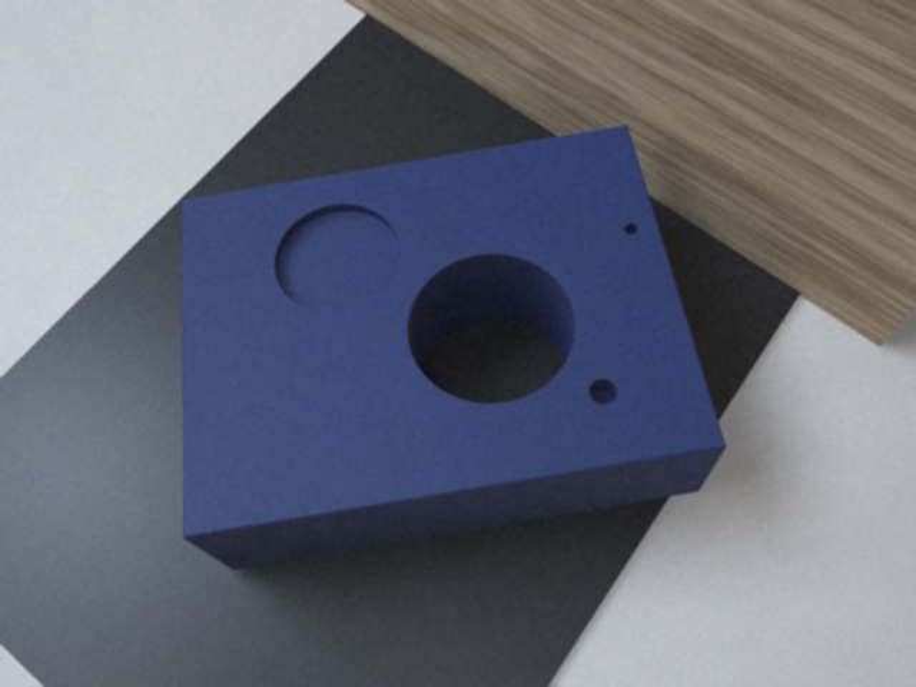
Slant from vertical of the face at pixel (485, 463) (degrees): 90
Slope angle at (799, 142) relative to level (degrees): 90
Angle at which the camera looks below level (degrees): 64
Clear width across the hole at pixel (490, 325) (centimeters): 5
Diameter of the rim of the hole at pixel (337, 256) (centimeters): 4
